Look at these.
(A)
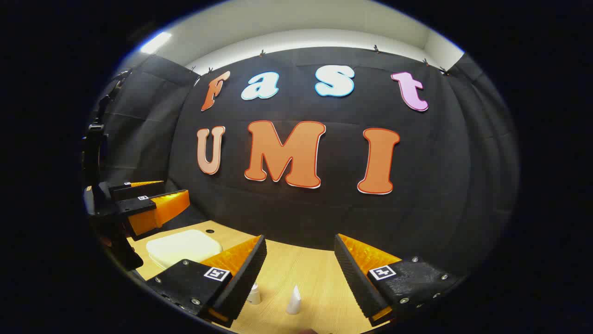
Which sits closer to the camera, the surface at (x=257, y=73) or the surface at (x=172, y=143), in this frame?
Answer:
For the surface at (x=257, y=73) versus the surface at (x=172, y=143), closer to the camera is the surface at (x=257, y=73).
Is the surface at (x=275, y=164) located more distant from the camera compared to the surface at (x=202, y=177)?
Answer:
No
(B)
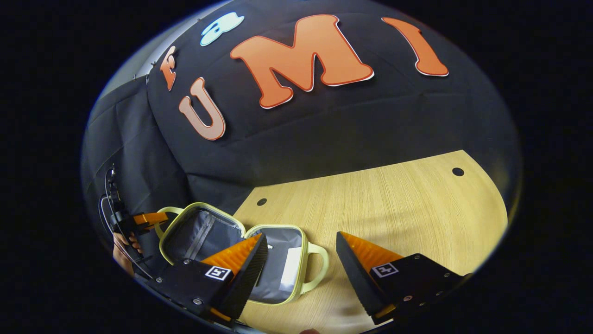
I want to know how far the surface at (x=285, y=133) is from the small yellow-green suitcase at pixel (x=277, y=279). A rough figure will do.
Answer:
distance from the surface at (x=285, y=133) to the small yellow-green suitcase at pixel (x=277, y=279) is roughly 512 millimeters
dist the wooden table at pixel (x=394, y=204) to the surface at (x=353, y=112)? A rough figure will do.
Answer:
From the wooden table at pixel (x=394, y=204) to the surface at (x=353, y=112) it is 334 millimeters.
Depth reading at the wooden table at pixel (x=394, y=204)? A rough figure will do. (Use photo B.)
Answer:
The range from the camera to the wooden table at pixel (x=394, y=204) is 370 millimeters.
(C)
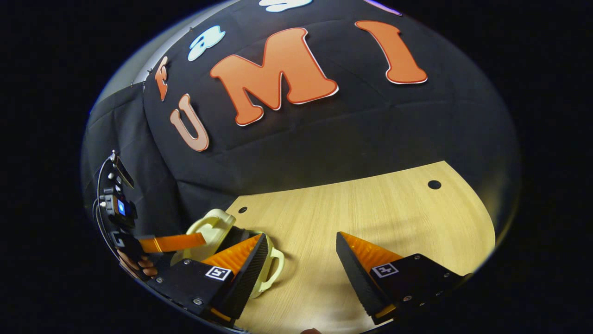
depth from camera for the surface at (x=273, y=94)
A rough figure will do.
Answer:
From the viewpoint of this photo, the surface at (x=273, y=94) is 388 millimeters away.
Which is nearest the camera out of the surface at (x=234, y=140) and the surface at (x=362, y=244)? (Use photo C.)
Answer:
The surface at (x=234, y=140) and the surface at (x=362, y=244) differ in depth, and the closer of them is the surface at (x=362, y=244).
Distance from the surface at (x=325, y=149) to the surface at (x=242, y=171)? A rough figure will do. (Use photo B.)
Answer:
The real-world distance between the surface at (x=242, y=171) and the surface at (x=325, y=149) is approximately 419 millimeters.
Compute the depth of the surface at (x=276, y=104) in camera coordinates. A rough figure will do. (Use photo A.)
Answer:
The range from the camera to the surface at (x=276, y=104) is 639 millimeters.
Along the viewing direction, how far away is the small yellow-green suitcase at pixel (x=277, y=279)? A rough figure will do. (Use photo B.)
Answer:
The picture puts the small yellow-green suitcase at pixel (x=277, y=279) at a depth of 289 millimeters.
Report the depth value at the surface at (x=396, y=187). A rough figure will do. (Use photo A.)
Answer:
The z-distance from the camera to the surface at (x=396, y=187) is 519 millimeters.
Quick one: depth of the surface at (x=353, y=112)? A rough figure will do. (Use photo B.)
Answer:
The z-distance from the camera to the surface at (x=353, y=112) is 388 millimeters.
